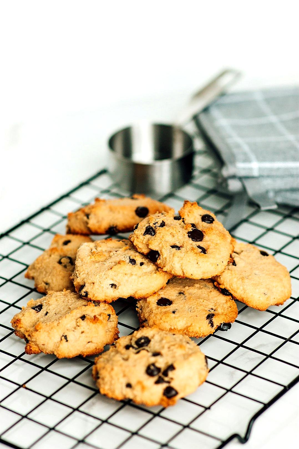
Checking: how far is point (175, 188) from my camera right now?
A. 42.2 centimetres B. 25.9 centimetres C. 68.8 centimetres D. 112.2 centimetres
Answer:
C
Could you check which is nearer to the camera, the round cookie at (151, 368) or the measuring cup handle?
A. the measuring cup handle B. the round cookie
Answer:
B
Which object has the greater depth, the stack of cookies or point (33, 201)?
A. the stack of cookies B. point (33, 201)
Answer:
B
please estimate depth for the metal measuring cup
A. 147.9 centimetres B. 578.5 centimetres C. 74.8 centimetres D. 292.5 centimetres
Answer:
C
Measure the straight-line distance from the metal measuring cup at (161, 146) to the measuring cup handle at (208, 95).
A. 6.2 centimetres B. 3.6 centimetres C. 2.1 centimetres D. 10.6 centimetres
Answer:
A
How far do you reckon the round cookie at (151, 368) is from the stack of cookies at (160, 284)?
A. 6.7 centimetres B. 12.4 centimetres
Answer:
A
